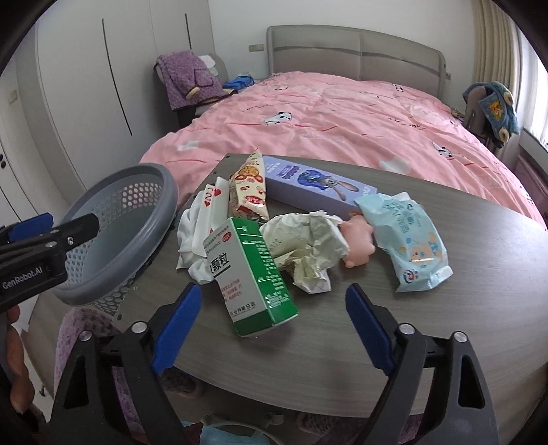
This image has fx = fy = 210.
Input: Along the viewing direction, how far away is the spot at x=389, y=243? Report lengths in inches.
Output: 6.7 in
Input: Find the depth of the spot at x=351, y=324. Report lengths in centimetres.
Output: 14.8 cm
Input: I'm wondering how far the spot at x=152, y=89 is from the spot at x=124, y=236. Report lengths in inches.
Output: 57.8 in
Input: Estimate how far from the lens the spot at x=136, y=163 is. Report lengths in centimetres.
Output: 124.3 cm
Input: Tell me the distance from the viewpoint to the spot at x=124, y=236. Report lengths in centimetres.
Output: 37.2 cm
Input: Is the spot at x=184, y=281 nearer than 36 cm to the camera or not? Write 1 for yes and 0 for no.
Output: 1
